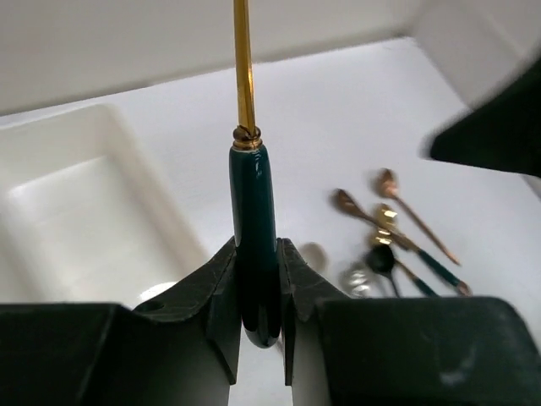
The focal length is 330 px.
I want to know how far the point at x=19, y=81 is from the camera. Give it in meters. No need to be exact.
0.39

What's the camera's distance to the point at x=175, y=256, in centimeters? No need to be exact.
41

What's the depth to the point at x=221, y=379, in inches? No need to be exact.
3

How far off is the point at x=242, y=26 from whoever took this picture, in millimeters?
104

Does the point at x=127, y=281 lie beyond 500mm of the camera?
no

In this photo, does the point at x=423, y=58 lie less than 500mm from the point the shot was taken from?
no

